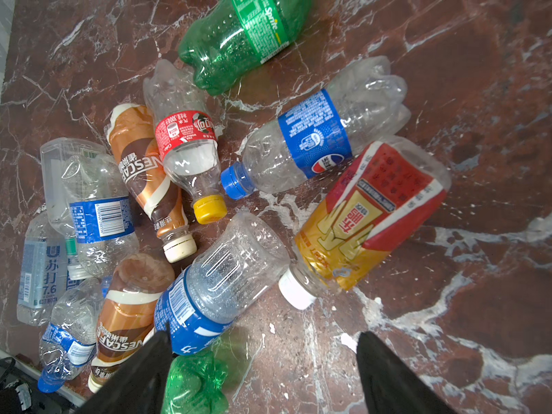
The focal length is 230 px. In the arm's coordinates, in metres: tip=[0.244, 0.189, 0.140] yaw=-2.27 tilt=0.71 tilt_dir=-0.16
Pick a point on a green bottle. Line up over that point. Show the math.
Green bottle: pixel (229, 42)
Where the gripper would land: (306, 294)
Offset right in the image ≈ -0.060 m
Offset up in the image ≈ 0.205 m
Image right, in the arm's axes = (cos(yaw), sin(yaw)) = (cos(-2.27), sin(-2.27)) = (-0.644, -0.765)
Image up, in the arm's axes = (-sin(yaw), cos(yaw)) = (0.765, -0.644)
Move = offset right × image right + offset up × image up = -0.060 × (-0.644, -0.765) + 0.205 × (0.765, -0.644) = (0.195, -0.086) m
Target = tip + move = (0.244, 0.189) + (0.195, -0.086) = (0.439, 0.103) m
Length of the move = √(0.195² + (-0.086)²) = 0.213 m
Lined up to begin with (within 0.02 m)? 0.213 ≥ 0.02, so no
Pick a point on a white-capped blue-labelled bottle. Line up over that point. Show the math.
White-capped blue-labelled bottle: pixel (233, 272)
Where the gripper would land: (306, 294)
Offset right in the image ≈ -0.051 m
Offset up in the image ≈ 0.016 m
Image right, in the arm's axes = (cos(yaw), sin(yaw)) = (cos(-2.27), sin(-2.27)) = (-0.644, -0.765)
Image up, in the arm's axes = (-sin(yaw), cos(yaw)) = (0.765, -0.644)
Move = offset right × image right + offset up × image up = -0.051 × (-0.644, -0.765) + 0.016 × (0.765, -0.644) = (0.045, 0.029) m
Target = tip + move = (0.244, 0.189) + (0.045, 0.029) = (0.289, 0.218) m
Length of the move = √(0.045² + 0.029²) = 0.054 m
Lined up to begin with (within 0.02 m)? 0.054 ≥ 0.02, so no
